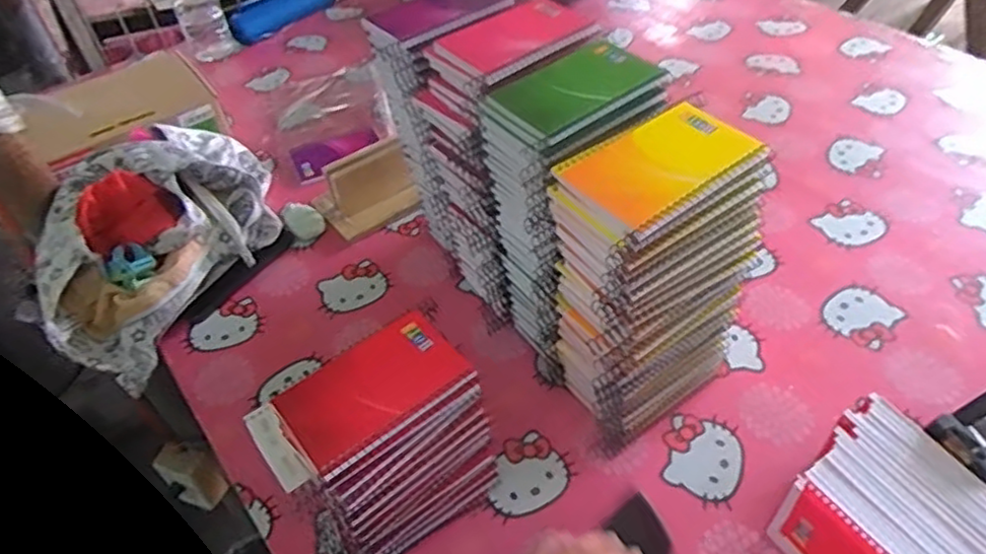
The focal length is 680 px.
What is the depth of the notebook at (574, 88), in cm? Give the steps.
Endpoints: (483, 110), (666, 73)
Physical size ≈ 15.3 cm
Apparent size = √((666 - 483)² + (110 - 73)²) = 187 px
Distance from the camera = focal length × physical size / apparent size = 680 × 15.3 / 187 = 55.6 cm
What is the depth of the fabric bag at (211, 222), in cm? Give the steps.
Endpoints: (236, 139), (53, 348)
Physical size ≈ 33.4 cm
Apparent size = √((236 - 53)² + (348 - 139)²) = 278 px
Distance from the camera = focal length × physical size / apparent size = 680 × 33.4 / 278 = 81.7 cm
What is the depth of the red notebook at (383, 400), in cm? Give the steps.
Endpoints: (295, 439), (445, 336)
Physical size ≈ 13.6 cm
Apparent size = √((445 - 295)² + (439 - 336)²) = 182 px
Distance from the camera = focal length × physical size / apparent size = 680 × 13.6 / 182 = 50.8 cm
